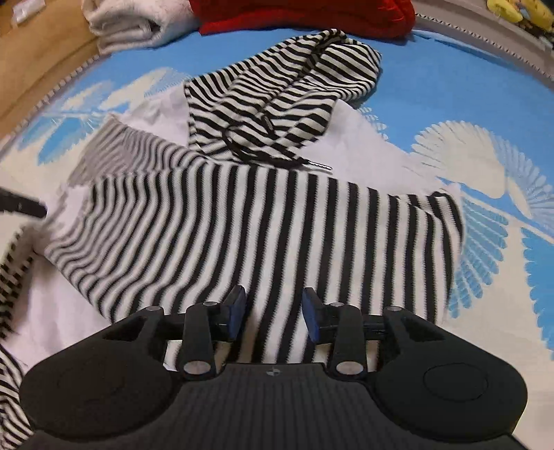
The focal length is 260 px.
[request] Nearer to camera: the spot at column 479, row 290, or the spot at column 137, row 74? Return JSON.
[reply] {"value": "spot at column 479, row 290"}
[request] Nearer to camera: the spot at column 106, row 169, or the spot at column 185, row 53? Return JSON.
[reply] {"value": "spot at column 106, row 169"}
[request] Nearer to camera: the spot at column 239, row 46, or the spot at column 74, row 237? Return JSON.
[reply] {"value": "spot at column 74, row 237"}
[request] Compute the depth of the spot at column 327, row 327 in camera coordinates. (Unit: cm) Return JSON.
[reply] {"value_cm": 9.4}
